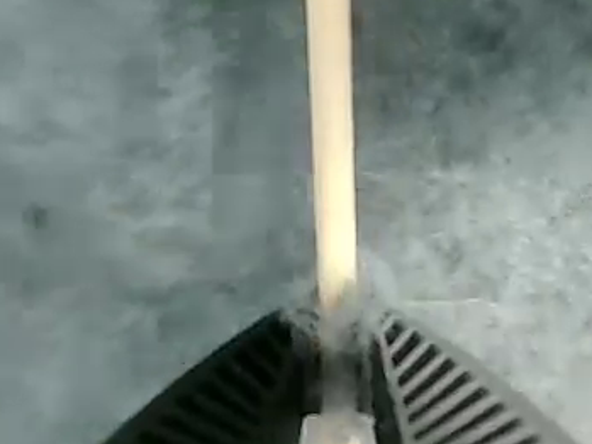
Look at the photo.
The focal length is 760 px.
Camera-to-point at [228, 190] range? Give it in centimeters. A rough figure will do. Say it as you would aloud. Twelve centimetres.
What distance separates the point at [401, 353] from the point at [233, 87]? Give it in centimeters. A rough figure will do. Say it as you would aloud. Five centimetres.
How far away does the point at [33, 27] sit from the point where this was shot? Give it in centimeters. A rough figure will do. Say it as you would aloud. Twelve centimetres.
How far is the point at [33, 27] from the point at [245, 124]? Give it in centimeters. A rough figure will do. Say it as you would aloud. Three centimetres.
